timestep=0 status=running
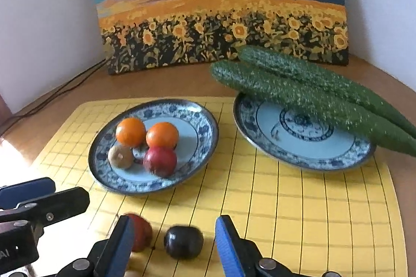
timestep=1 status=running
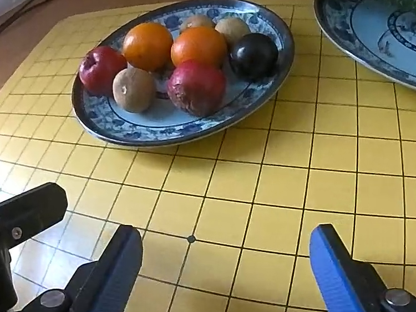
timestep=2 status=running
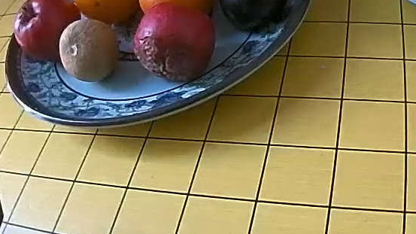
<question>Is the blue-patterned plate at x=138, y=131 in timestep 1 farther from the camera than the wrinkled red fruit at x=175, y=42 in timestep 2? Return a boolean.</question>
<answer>True</answer>
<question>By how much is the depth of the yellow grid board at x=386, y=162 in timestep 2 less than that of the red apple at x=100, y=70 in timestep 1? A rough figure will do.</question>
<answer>49 mm</answer>
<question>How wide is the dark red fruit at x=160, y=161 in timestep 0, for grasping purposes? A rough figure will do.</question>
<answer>30 mm</answer>
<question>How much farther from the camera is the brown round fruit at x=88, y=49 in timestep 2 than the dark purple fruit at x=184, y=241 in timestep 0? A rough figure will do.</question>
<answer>24 mm</answer>
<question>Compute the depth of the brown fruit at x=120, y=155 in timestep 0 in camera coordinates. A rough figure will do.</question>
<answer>222 mm</answer>
